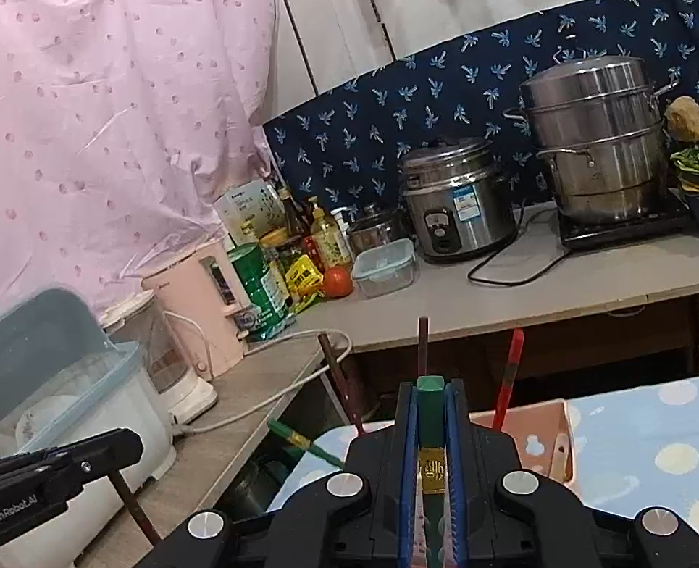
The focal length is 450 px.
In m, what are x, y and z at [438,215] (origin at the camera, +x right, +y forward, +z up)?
(0.197, 0.982, 0.153)

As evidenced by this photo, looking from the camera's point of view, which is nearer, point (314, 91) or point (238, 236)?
point (238, 236)

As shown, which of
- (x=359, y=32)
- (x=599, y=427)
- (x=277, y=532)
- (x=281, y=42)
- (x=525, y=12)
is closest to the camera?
(x=277, y=532)

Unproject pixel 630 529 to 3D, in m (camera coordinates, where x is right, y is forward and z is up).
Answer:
(0.046, 0.057, -0.043)

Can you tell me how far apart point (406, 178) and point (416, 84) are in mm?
330

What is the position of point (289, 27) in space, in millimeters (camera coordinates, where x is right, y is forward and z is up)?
(-236, 1325, 850)

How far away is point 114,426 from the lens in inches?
20.76

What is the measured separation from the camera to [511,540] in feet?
0.20

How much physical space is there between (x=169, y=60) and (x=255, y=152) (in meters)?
0.43

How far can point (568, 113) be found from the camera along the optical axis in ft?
2.36

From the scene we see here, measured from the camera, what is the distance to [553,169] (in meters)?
0.81

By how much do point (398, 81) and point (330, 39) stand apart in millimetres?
324

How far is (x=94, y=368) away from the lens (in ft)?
2.31

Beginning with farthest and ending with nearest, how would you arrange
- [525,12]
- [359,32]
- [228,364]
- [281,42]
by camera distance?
[281,42] > [359,32] > [525,12] > [228,364]

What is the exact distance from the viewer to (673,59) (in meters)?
0.82

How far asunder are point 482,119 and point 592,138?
45.8 cm

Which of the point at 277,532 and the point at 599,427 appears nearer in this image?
the point at 277,532

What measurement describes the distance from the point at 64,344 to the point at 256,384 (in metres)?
0.36

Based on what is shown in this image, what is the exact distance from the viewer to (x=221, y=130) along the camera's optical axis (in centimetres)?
121.4

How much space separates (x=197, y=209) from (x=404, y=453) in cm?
119.3

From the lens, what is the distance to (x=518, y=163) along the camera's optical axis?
1154 millimetres

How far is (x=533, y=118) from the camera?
2.650 ft

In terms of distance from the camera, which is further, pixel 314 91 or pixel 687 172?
pixel 314 91
